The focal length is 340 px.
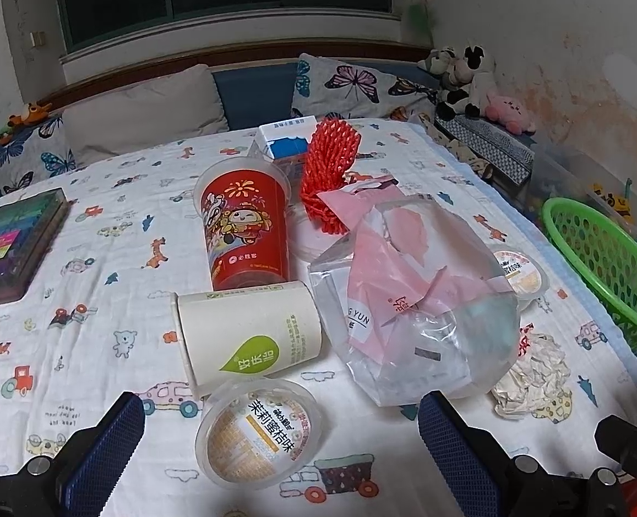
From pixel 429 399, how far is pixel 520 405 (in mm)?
130

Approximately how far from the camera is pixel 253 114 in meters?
1.24

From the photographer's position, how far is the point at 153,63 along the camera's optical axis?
4.122 ft

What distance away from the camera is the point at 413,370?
0.15 metres

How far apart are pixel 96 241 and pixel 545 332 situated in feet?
1.61

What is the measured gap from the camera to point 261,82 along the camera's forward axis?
47.02 inches

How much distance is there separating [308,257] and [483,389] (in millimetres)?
199

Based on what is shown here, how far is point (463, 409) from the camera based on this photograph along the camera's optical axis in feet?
0.65

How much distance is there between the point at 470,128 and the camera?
1.21 m

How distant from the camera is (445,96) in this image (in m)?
1.32

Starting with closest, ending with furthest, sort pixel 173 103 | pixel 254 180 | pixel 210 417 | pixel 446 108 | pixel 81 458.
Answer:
pixel 81 458, pixel 210 417, pixel 254 180, pixel 173 103, pixel 446 108

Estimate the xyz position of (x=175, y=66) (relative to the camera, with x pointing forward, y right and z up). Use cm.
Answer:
(129.6, -62.1, 91.8)

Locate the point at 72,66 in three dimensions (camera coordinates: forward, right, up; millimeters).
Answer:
(1368, -1370, 1205)

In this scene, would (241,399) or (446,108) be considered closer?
(241,399)

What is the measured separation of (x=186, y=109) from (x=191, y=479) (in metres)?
1.19

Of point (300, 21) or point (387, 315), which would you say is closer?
point (387, 315)

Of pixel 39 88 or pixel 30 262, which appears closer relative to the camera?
pixel 30 262

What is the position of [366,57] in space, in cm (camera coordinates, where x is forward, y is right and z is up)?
(150.6, 27.0, 103.1)

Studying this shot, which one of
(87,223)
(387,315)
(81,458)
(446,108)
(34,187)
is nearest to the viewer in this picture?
(81,458)

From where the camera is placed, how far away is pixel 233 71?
1.17 meters

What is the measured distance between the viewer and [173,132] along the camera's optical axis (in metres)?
1.06

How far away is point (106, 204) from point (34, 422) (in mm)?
334

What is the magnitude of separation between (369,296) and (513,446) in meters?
0.15
